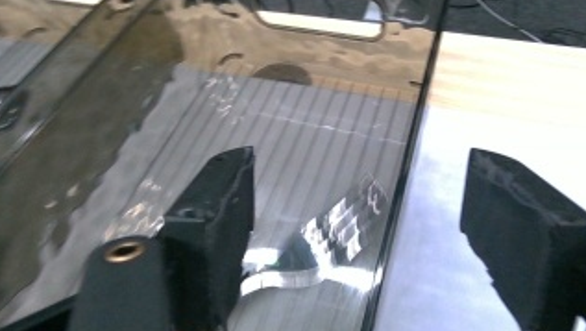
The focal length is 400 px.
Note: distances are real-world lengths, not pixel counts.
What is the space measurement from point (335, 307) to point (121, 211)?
5.11 inches

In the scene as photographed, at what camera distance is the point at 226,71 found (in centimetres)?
28.5

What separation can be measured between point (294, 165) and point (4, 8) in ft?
0.884

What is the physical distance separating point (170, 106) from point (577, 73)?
275mm

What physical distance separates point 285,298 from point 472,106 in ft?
0.565

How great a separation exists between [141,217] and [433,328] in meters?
0.159

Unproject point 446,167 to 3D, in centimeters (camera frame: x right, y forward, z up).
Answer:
(8.4, 21.5, -0.1)

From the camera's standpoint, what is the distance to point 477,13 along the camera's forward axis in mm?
1278

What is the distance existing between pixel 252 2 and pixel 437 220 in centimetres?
16.8

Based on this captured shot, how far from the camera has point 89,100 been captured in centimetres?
19.4

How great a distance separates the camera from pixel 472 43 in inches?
11.33

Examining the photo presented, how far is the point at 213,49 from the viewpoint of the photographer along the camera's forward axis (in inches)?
10.91

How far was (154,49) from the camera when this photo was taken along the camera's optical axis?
0.743 feet

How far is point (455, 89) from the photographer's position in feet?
0.872

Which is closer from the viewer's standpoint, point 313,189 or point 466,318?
point 466,318

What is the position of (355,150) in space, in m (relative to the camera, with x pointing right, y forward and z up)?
(0.037, 0.231, 0.009)

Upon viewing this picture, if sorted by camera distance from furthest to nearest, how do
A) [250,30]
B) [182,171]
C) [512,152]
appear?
1. [250,30]
2. [182,171]
3. [512,152]

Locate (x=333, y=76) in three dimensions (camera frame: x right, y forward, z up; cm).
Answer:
(2.7, 26.1, 5.8)

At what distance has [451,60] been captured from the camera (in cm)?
28.1

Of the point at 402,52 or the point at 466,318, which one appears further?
the point at 402,52

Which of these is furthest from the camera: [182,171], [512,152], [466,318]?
[182,171]

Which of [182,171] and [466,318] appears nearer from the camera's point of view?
[466,318]

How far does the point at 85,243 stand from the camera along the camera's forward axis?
216 mm
